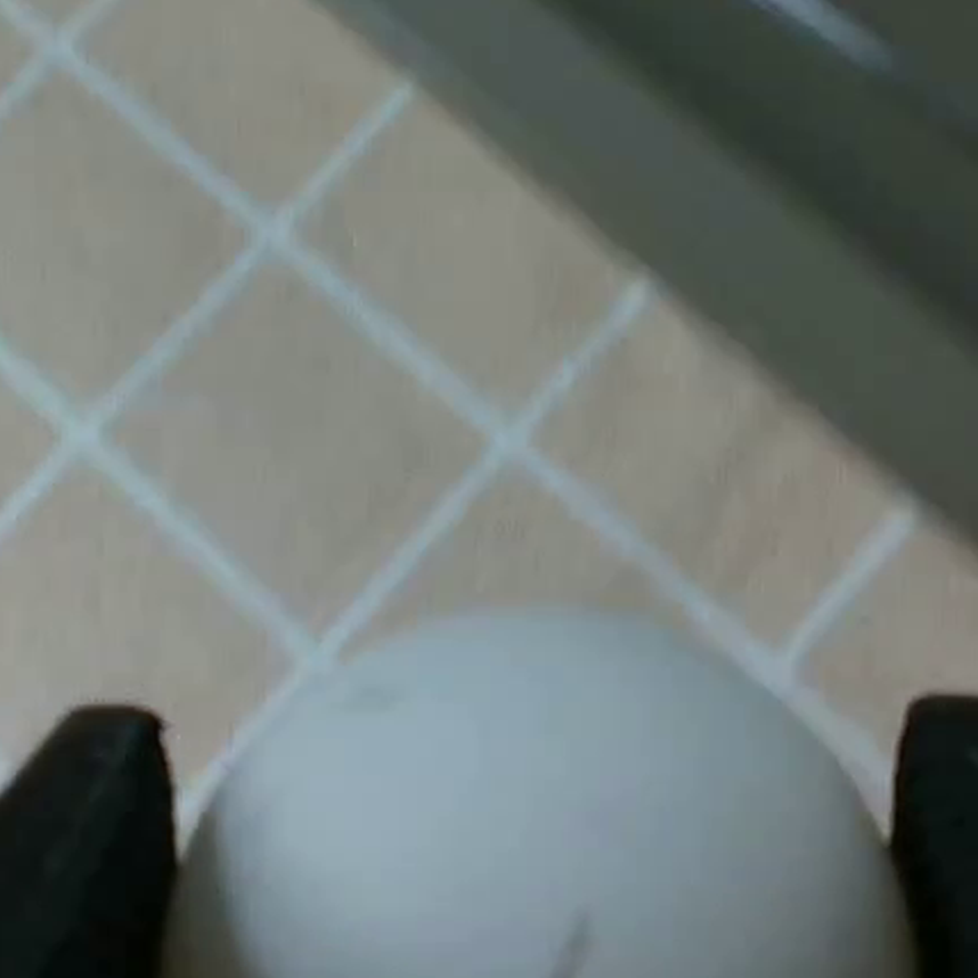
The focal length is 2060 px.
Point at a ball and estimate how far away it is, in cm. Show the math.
Pixel: (543, 894)
Opposite edges: (185, 858), (885, 858)
Span in the image = 885 - 185 = 700 px
Real span ≈ 3.5 cm
Distance from the camera = focal length · real span / span in the image = 2060 · 3.5 / 700 = 10.3 cm
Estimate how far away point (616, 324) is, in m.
0.292
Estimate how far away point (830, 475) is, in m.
0.280
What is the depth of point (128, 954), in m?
0.102
